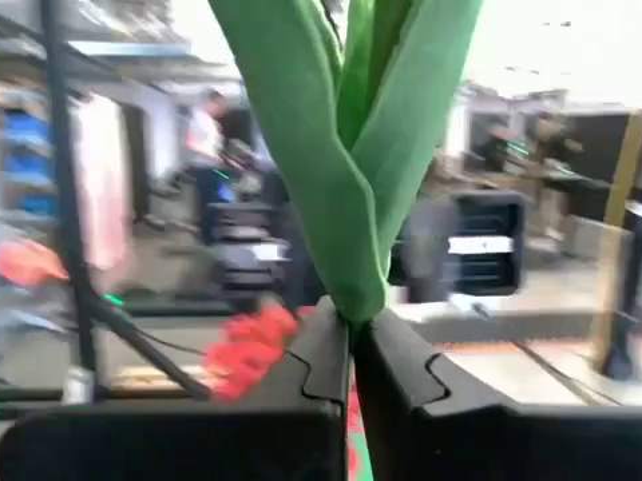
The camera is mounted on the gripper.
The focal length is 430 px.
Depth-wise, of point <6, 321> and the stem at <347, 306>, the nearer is the stem at <347, 306>.
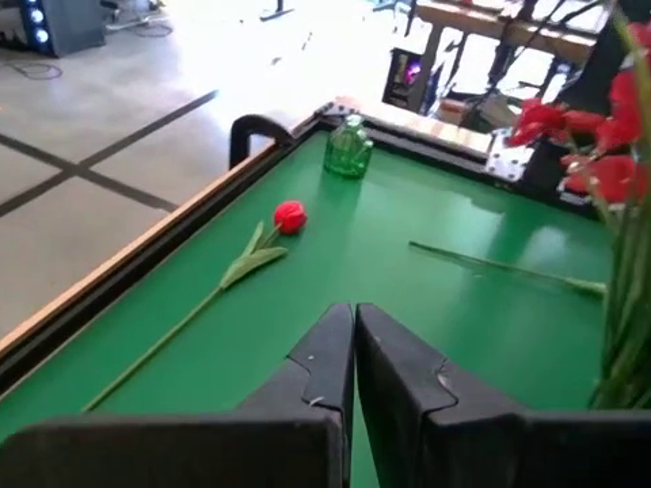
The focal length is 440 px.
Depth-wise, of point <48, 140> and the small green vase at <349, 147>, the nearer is the small green vase at <349, 147>.
